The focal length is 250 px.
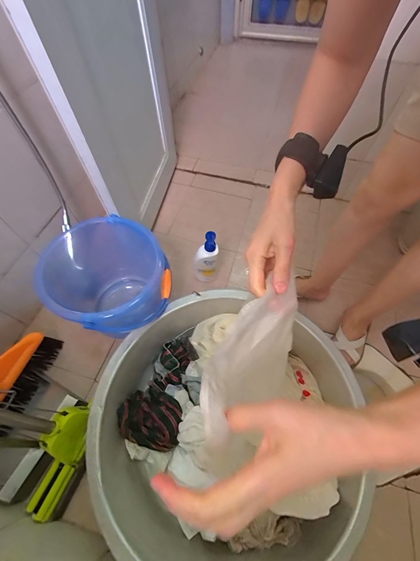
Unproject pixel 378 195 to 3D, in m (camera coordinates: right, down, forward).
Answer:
(0.346, -0.174, 0.512)

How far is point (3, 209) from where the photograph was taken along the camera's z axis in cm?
68.8

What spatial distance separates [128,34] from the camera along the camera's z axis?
2.238 ft

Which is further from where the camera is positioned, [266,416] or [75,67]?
[75,67]

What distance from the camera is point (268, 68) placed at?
167.7 centimetres

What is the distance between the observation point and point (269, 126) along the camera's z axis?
1.43m

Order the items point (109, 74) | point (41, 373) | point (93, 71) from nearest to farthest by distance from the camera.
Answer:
point (93, 71) < point (109, 74) < point (41, 373)

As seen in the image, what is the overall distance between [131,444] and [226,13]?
2.56 meters

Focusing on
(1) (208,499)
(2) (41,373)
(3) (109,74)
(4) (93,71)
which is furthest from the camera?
(2) (41,373)

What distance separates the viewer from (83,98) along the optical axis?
0.58 meters

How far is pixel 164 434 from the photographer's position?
0.62m

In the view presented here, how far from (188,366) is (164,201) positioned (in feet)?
2.39

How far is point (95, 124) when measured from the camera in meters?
0.67

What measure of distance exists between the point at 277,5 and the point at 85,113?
6.200ft

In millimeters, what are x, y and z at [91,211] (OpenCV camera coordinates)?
(-472, -272, 993)

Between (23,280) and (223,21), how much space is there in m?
2.21

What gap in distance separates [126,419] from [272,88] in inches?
79.43

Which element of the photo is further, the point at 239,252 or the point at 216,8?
the point at 216,8

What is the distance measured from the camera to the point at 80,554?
53.1 centimetres

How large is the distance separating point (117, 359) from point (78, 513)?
1.217ft

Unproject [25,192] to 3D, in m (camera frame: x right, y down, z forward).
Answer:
(-0.526, -0.249, 0.710)

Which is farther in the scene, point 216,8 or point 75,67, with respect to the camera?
point 216,8

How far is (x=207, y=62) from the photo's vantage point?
1.67 meters
